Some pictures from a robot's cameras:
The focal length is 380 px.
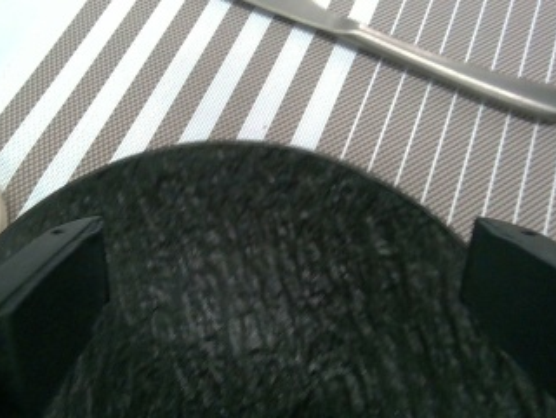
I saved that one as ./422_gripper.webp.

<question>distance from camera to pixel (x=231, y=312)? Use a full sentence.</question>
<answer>Seen from the camera, pixel (x=231, y=312) lies at a depth of 5.1 inches.</answer>
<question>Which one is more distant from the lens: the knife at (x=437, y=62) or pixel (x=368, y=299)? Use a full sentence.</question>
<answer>When the knife at (x=437, y=62) and pixel (x=368, y=299) are compared by camera distance, the farther is the knife at (x=437, y=62).</answer>
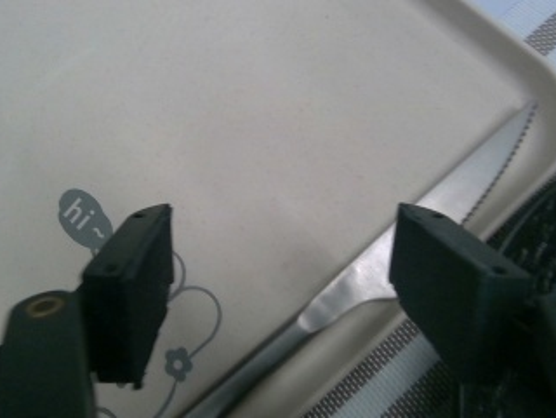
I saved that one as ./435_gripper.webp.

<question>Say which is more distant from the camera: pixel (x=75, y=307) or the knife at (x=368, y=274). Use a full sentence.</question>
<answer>Ranking pixel (x=75, y=307) and the knife at (x=368, y=274) by depth, the farther comes out as the knife at (x=368, y=274).</answer>
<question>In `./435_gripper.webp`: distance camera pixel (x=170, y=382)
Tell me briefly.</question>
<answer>The distance from the camera to pixel (x=170, y=382) is 5.6 inches.</answer>
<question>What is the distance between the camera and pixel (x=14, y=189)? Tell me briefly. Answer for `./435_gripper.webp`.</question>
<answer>Pixel (x=14, y=189) appears at a camera distance of 6.3 inches.</answer>
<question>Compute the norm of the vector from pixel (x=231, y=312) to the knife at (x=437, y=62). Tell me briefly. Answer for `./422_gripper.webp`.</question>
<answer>From pixel (x=231, y=312) to the knife at (x=437, y=62) it is 5.8 inches.</answer>
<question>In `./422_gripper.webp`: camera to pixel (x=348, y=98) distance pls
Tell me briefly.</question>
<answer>The distance between the lens and pixel (x=348, y=98) is 7.0 inches.</answer>
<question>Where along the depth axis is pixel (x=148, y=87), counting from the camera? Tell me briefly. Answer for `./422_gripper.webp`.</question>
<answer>In camera coordinates, pixel (x=148, y=87) has a depth of 6.7 inches.</answer>
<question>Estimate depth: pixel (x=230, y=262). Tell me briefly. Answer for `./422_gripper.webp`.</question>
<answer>The distance from the camera to pixel (x=230, y=262) is 5.2 inches.</answer>
